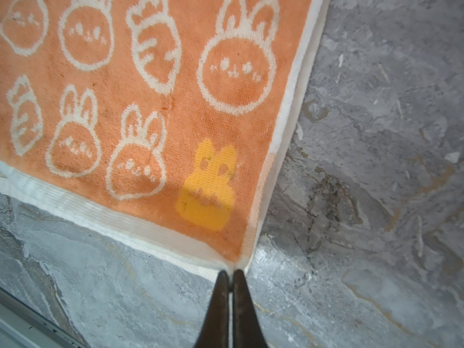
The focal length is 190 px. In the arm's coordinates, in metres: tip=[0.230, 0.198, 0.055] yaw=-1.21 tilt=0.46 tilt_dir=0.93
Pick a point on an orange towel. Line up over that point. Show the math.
Orange towel: at (142, 108)
Where the gripper would land: (241, 248)
Offset right in the picture ≈ -0.070 m
Offset up in the picture ≈ 0.089 m
Picture right, in the arm's axes = (cos(yaw), sin(yaw)) = (cos(-1.21), sin(-1.21)) = (0.353, -0.936)
Picture up, in the arm's axes = (-sin(yaw), cos(yaw)) = (0.936, 0.353)
Move = offset right × picture right + offset up × picture up = -0.070 × (0.353, -0.936) + 0.089 × (0.936, 0.353) = (0.059, 0.097) m
Goal = tip + move = (0.230, 0.198) + (0.059, 0.097) = (0.289, 0.295) m
Length of the move = √(0.059² + 0.097²) = 0.114 m
Lined up before the move (within 0.02 m)? 0.114 ≥ 0.02, so no
